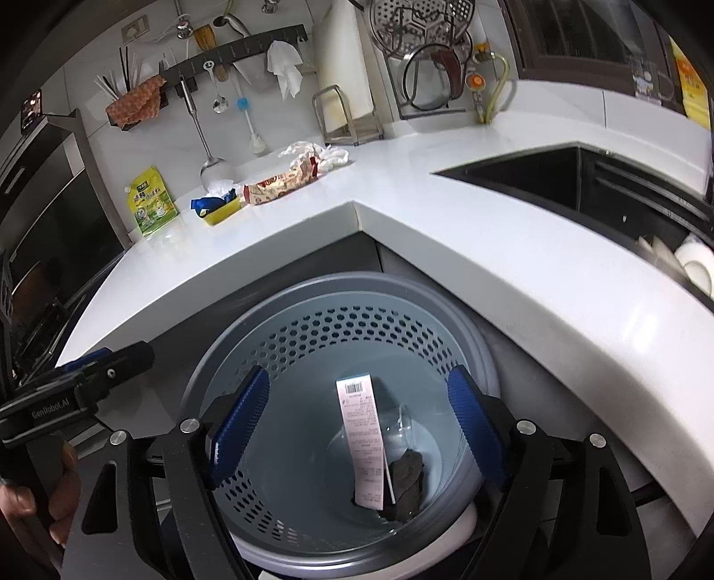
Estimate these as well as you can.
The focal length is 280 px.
the depth at the dark crumpled scrap at 408,478, in centimeters? Number only. -> 30.2
Checking: how far is the grey perforated bin at 339,402 from the dark sink at 558,179, in centimeters? Number only. -> 51.0
Depth estimate for the long pink-white receipt at 364,442, please. [centimeters] Number only. -> 33.8
